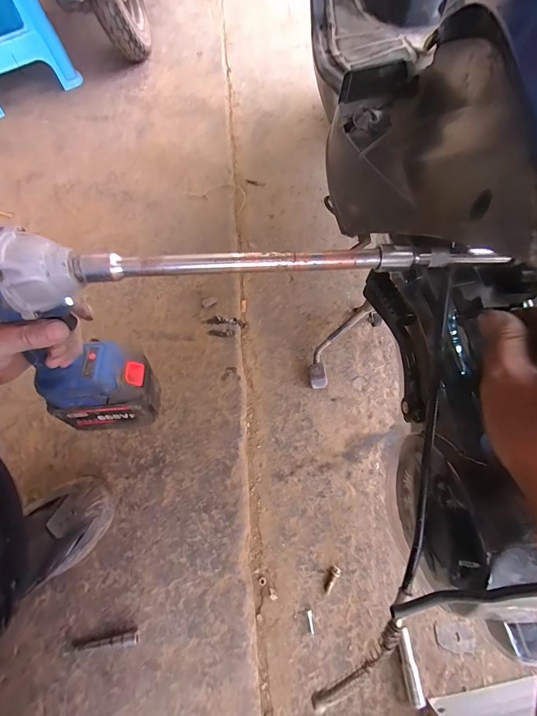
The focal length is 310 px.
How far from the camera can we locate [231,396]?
587 millimetres

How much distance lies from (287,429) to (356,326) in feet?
0.89

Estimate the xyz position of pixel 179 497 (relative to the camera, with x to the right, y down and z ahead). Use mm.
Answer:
(-146, 227, 510)

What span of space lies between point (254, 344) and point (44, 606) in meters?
0.53

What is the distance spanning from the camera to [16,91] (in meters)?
1.06

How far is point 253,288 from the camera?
2.423 ft

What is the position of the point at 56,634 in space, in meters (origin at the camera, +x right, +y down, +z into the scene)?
(-0.292, 0.382, 0.432)

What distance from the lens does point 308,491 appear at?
535 mm

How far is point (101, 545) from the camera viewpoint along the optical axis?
0.48 meters

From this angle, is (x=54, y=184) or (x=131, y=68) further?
(x=131, y=68)

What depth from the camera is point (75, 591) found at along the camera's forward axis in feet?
1.48

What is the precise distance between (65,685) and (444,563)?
1.687 feet

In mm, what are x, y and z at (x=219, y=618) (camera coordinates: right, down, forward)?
(-69, 369, 441)

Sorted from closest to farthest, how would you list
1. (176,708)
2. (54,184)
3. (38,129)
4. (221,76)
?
(176,708) < (54,184) < (38,129) < (221,76)

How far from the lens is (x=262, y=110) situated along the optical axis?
3.615ft

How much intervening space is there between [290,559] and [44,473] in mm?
433

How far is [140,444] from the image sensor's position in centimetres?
54.8

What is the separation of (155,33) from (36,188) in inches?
38.17

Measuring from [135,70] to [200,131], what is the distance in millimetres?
488

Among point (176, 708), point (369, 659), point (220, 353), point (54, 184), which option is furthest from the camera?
point (54, 184)

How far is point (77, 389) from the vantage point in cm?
34.3

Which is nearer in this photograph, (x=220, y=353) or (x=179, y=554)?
(x=179, y=554)

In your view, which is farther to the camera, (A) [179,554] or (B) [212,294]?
(B) [212,294]
